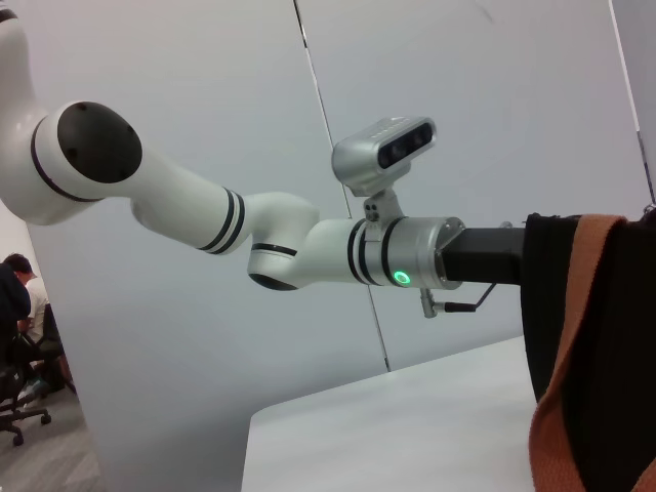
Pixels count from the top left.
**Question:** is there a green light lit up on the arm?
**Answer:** yes, a small green ring

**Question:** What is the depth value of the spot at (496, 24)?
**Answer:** The depth of the spot at (496, 24) is 81.3 cm.

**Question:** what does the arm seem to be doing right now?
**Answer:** It seems to be holding up a black item with an orange-brown strip.

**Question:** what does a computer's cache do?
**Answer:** It keeps recently or often used data close by so it can be fetched faster.

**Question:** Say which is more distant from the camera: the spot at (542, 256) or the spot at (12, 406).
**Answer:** Of the spot at (542, 256) and the spot at (12, 406), the more distant from the viewpoint is the spot at (12, 406).

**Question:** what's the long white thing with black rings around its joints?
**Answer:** a robot arm

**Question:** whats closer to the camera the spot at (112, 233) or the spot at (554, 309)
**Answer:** Of the spot at (112, 233) and the spot at (554, 309), the one in front from the camera's view is the spot at (554, 309).

